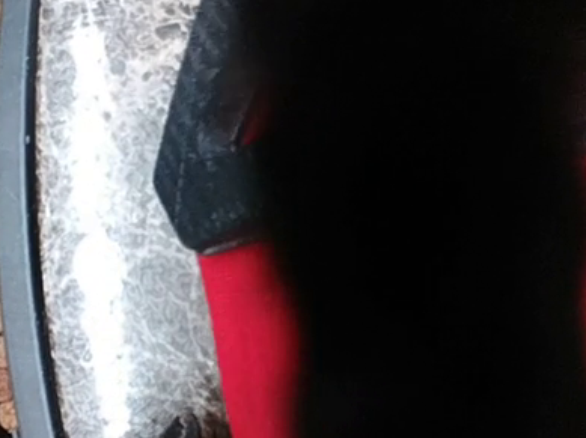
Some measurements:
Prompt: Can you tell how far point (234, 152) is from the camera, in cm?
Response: 6.9 cm.

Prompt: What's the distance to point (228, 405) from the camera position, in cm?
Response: 8.3 cm.

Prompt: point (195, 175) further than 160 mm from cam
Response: No.

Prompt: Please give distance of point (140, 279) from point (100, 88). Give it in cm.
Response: 4.3 cm.

